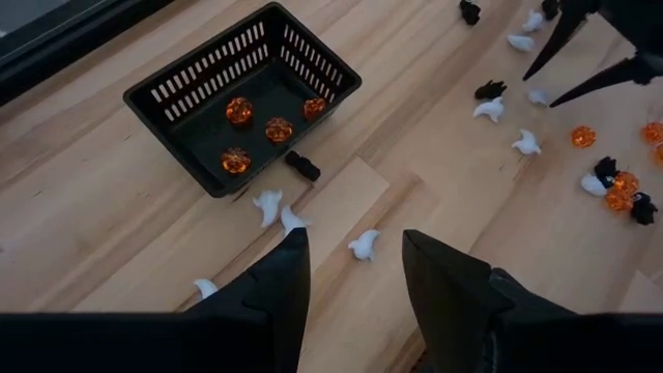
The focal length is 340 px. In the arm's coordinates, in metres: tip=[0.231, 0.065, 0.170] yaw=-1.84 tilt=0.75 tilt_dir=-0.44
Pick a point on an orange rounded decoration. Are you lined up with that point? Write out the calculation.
Orange rounded decoration: pixel (238, 109)
Where the gripper would land if lowered straight down: (311, 295)
Error right in the picture ≈ -0.072 m
Error up in the picture ≈ 0.158 m
Picture right, in the arm's axes = (cos(yaw), sin(yaw)) = (cos(-1.84), sin(-1.84)) = (-0.266, -0.964)
Picture up, in the arm's axes = (-sin(yaw), cos(yaw)) = (0.964, -0.266)
Move = error right × picture right + error up × picture up = -0.072 × (-0.266, -0.964) + 0.158 × (0.964, -0.266) = (0.171, 0.027) m
New position = tip + move = (0.231, 0.065) + (0.171, 0.027) = (0.402, 0.092) m
Distance to move = √(0.171² + 0.027²) = 0.173 m
Lined up (within 0.02 m)? 0.173 ≥ 0.02, so no
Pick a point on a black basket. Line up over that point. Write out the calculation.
Black basket: pixel (265, 62)
Where the gripper would land if lowered straight down: (311, 295)
Error right in the picture ≈ -0.054 m
Error up in the picture ≈ 0.221 m
Picture right, in the arm's axes = (cos(yaw), sin(yaw)) = (cos(-1.84), sin(-1.84)) = (-0.266, -0.964)
Picture up, in the arm's axes = (-sin(yaw), cos(yaw)) = (0.964, -0.266)
Move = error right × picture right + error up × picture up = -0.054 × (-0.266, -0.964) + 0.221 × (0.964, -0.266) = (0.227, -0.007) m
New position = tip + move = (0.231, 0.065) + (0.227, -0.007) = (0.458, 0.058) m
Distance to move = √(0.227² + (-0.007)²) = 0.227 m
Lined up before moving (within 0.02 m)? 0.227 ≥ 0.02, so no
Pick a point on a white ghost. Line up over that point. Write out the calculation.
White ghost: pixel (265, 202)
Where the gripper would land if lowered straight down: (311, 295)
Error right in the picture ≈ -0.041 m
Error up in the picture ≈ 0.075 m
Picture right, in the arm's axes = (cos(yaw), sin(yaw)) = (cos(-1.84), sin(-1.84)) = (-0.266, -0.964)
Picture up, in the arm's axes = (-sin(yaw), cos(yaw)) = (0.964, -0.266)
Move = error right × picture right + error up × picture up = -0.041 × (-0.266, -0.964) + 0.075 × (0.964, -0.266) = (0.083, 0.020) m
New position = tip + move = (0.231, 0.065) + (0.083, 0.020) = (0.314, 0.085) m
Distance to move = √(0.083² + 0.020²) = 0.085 m
Lined up before moving (within 0.02 m)? 0.085 ≥ 0.02, so no
